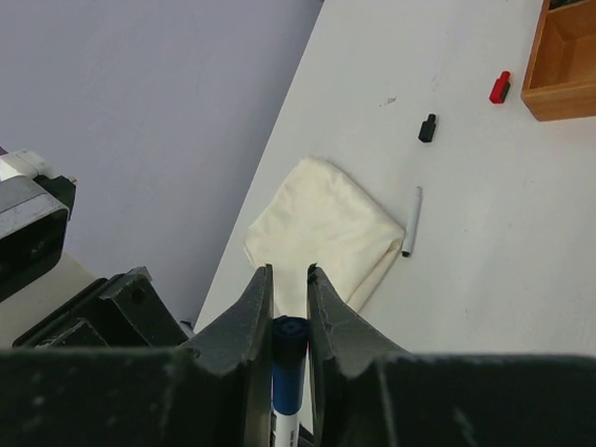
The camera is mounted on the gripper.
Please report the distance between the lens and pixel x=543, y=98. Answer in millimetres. 363
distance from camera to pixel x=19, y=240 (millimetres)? 149
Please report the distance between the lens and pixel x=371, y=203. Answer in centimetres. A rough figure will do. 51
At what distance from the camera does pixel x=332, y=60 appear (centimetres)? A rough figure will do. 70
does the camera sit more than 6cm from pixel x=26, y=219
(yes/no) Yes.
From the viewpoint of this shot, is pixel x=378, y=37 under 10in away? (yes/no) No.
